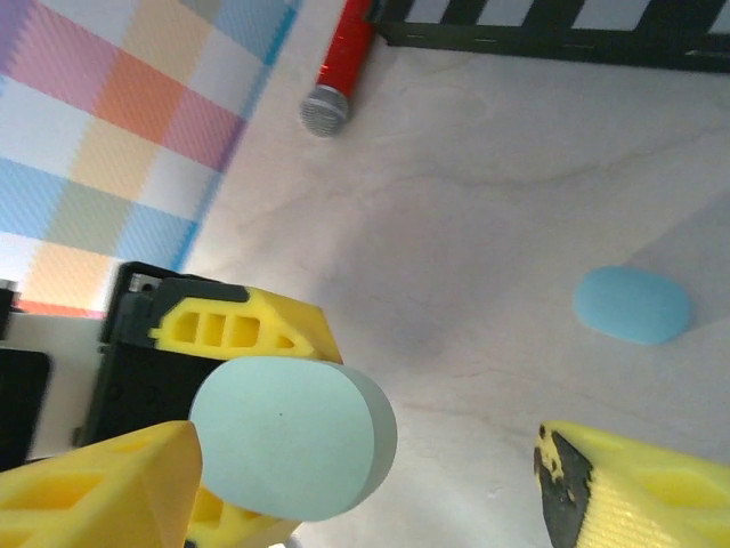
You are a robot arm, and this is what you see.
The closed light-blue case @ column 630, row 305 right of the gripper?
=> Yep.
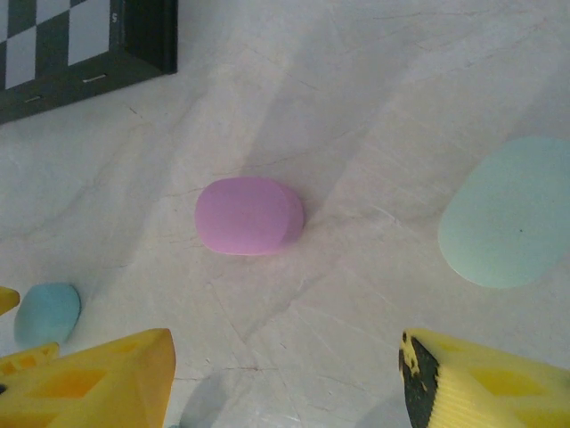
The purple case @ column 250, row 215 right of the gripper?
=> Nope.
